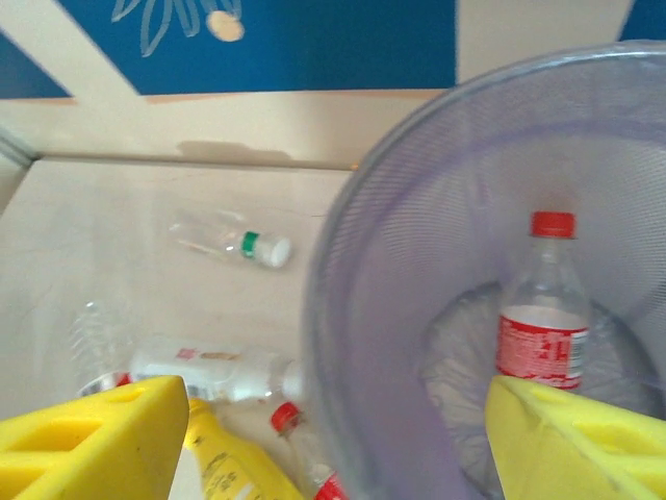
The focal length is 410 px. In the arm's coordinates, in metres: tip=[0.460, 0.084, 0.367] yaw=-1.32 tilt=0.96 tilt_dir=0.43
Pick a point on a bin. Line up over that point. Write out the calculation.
Bin: at (394, 313)
Spot straight below the gripper: (422, 444)
Offset right in the image ≈ -0.002 m
Offset up in the image ≈ 0.074 m
Image right, in the arm's axes = (cos(yaw), sin(yaw)) = (cos(-1.32), sin(-1.32)) = (0.248, -0.969)
Image up, in the arm's axes = (-sin(yaw), cos(yaw)) = (0.969, 0.248)
Move = offset right × image right + offset up × image up = -0.002 × (0.248, -0.969) + 0.074 × (0.969, 0.248) = (0.071, 0.020) m
New position = tip + move = (0.460, 0.084) + (0.071, 0.020) = (0.531, 0.104) m
Distance to move = √(0.071² + 0.020²) = 0.074 m
Lined up before the move (within 0.02 m)? 0.074 ≥ 0.02, so no
